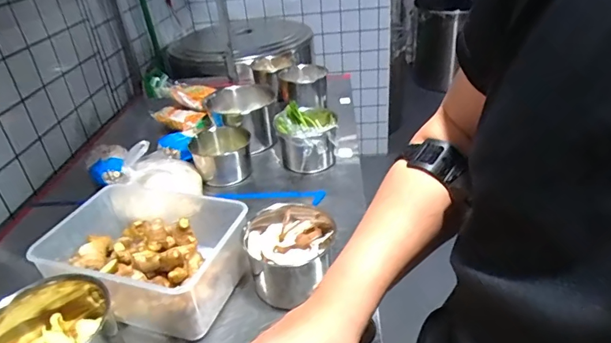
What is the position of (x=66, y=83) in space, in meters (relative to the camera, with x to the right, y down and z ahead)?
(-0.698, -0.258, 1.238)

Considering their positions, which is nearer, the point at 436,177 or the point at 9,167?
the point at 436,177

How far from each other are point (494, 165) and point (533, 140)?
0.094 ft

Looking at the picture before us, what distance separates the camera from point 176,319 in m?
0.617

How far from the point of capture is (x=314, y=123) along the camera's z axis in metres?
1.050

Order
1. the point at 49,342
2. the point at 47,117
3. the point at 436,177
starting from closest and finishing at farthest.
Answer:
the point at 436,177 → the point at 49,342 → the point at 47,117

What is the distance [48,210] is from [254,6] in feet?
4.908

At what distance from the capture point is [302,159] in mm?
1009

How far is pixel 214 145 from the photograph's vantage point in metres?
1.092

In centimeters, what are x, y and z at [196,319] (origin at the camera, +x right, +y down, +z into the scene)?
(-16.0, 21.7, 62.0)

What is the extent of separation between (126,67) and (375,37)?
1221 millimetres

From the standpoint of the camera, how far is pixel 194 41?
192.5cm

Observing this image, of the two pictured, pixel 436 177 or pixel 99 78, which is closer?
pixel 436 177

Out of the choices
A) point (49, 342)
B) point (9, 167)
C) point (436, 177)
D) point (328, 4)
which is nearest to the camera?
point (436, 177)

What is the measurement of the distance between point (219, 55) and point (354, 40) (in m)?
0.871

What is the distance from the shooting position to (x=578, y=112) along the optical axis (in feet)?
0.670

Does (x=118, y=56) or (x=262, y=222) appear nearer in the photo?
(x=262, y=222)

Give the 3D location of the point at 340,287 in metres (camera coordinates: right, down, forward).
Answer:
(0.030, 0.101, 0.371)

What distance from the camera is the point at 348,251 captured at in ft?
1.298

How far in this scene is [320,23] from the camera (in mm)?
2188

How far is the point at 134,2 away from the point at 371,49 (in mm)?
1146

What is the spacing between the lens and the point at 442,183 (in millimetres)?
394

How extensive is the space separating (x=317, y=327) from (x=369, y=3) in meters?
2.031
